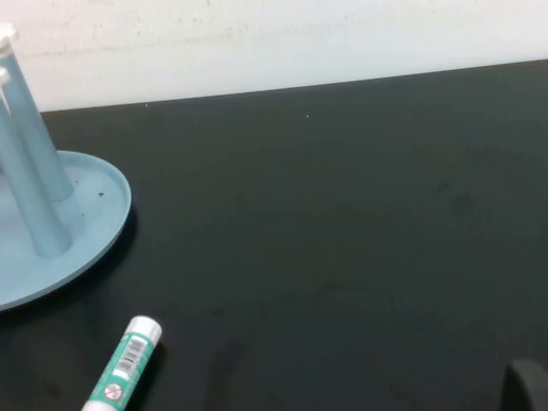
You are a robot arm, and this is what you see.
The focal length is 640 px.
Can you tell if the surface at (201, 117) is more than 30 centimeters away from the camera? Yes
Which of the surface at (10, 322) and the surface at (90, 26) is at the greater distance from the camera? surface at (90, 26)
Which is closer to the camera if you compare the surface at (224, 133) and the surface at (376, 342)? surface at (376, 342)
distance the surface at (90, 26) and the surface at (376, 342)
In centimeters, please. 36.0
